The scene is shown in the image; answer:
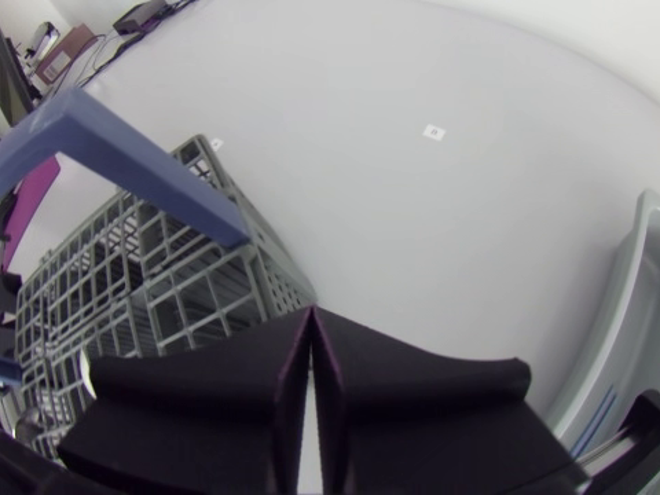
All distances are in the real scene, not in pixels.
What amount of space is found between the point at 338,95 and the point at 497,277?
237mm

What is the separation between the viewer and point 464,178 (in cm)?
23.9

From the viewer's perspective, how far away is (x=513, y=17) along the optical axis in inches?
11.79

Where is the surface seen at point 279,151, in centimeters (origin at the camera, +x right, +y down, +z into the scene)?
(-4.9, -9.3, 29.4)

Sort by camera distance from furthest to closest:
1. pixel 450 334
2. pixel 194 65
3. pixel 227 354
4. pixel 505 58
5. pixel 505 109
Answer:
pixel 194 65, pixel 505 58, pixel 505 109, pixel 450 334, pixel 227 354

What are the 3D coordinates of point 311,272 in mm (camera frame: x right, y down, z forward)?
(-14, 20, 241)

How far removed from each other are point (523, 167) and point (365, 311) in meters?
0.18

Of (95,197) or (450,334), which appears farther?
(95,197)

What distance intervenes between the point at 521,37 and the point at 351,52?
0.24m

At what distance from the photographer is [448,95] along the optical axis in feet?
0.90

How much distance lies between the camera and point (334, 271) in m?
0.24

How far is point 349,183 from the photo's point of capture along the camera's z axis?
0.26 meters

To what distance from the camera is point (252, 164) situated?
0.30 m

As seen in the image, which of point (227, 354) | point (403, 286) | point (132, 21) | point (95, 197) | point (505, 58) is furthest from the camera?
point (132, 21)

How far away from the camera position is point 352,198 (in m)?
0.26

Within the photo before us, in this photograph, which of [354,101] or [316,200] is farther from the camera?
[354,101]

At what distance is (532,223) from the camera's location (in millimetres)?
211

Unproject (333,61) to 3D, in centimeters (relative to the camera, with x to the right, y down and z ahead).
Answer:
(0.6, -22.5, 33.2)

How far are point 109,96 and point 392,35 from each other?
1.890 feet

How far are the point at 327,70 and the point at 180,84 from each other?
0.821ft

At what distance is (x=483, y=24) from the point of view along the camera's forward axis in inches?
12.12

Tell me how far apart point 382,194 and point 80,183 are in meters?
0.48

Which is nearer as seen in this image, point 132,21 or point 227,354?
point 227,354
